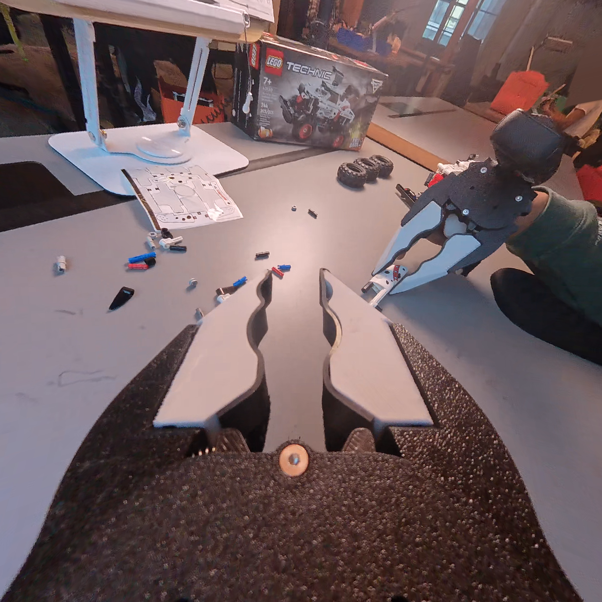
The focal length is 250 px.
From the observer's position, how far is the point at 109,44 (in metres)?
1.34

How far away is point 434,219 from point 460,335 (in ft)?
0.45

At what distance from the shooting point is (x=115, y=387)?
0.567 feet

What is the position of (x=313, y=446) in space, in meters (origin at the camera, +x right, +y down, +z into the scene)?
(0.009, 0.104, 0.180)

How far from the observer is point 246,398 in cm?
6.8

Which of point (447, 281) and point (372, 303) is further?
point (447, 281)

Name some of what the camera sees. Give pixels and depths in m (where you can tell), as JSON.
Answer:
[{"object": "sticker sheet", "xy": [185, 198], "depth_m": 0.310}, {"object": "green sleeve", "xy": [553, 244], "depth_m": 0.274}, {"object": "part-built model", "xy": [452, 169]}]

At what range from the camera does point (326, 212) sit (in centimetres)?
39.3

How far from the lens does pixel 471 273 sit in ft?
1.25

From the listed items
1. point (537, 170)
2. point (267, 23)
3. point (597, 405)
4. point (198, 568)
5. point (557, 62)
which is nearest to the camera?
point (198, 568)

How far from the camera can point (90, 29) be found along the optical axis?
0.771 feet

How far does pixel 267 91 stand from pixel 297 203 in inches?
9.01

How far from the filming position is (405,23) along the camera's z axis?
3268 mm

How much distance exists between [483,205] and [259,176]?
1.029 feet

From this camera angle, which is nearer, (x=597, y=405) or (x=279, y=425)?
(x=279, y=425)

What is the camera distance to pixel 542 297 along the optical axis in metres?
0.34

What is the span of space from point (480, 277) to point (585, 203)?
13.5 cm

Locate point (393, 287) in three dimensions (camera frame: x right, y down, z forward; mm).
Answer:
(109, -15, 297)
